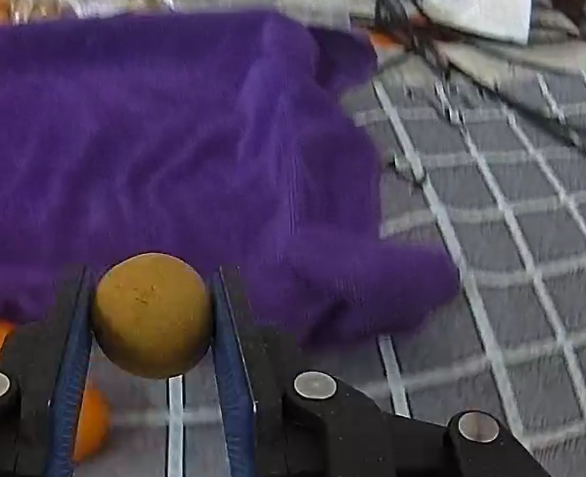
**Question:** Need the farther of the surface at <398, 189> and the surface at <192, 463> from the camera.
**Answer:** the surface at <398, 189>

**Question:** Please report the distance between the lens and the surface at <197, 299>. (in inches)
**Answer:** 4.3 inches

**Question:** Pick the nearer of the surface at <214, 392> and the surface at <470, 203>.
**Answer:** the surface at <214, 392>

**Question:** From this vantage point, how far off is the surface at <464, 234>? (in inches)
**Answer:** 10.0 inches

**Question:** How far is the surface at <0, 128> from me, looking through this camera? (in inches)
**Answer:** 11.4 inches

